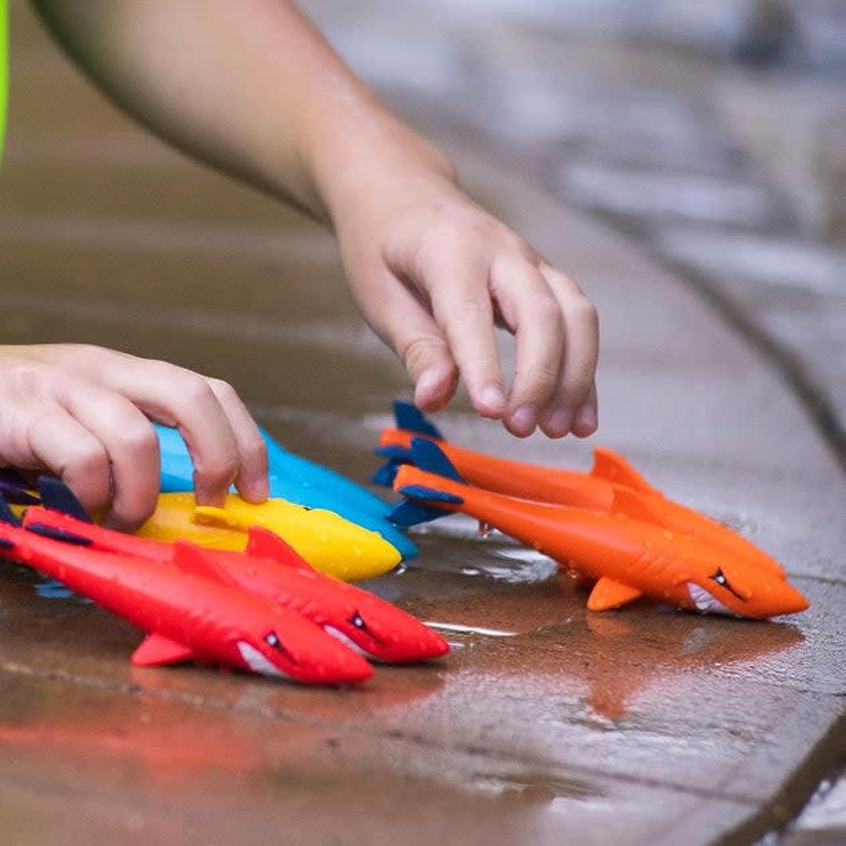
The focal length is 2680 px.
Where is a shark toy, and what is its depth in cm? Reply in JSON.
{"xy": [235, 525], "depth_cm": 77.2}
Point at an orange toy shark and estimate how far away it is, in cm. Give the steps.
Location: (609, 546)
Edges: (397, 470), (805, 606)
Size in the image = √((805 - 397)² + (606 - 470)²) = 430 px
True size ≈ 13.0 cm
Distance = focal length · true size / size in the image = 2680 · 13.0 / 430 = 81.0 cm
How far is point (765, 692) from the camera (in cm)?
75.3
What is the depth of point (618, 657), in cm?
76.9
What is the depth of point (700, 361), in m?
1.158
